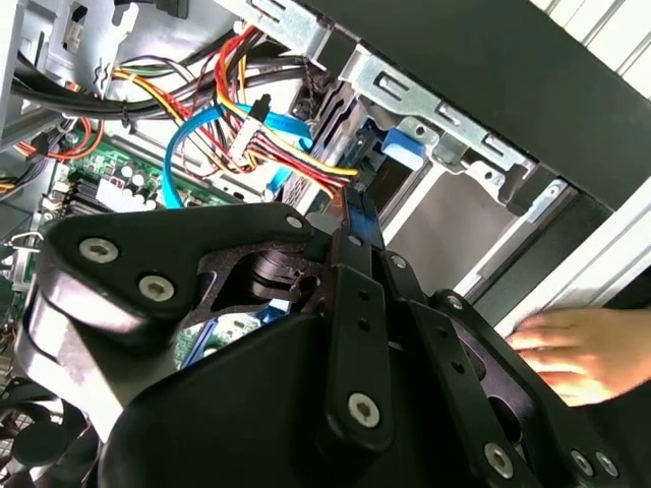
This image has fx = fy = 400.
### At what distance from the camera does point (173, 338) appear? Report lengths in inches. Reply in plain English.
Point (173, 338) appears at a camera distance of 2.9 in.

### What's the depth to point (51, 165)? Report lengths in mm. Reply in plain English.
Point (51, 165) has a depth from the camera of 297 mm.

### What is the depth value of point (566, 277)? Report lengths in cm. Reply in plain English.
The estimated depth of point (566, 277) from the camera is 39.8 cm.

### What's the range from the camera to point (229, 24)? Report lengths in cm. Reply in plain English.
The distance from the camera to point (229, 24) is 26.7 cm.

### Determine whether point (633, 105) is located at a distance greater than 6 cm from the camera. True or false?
True.

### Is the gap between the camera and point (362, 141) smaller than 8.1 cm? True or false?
False.

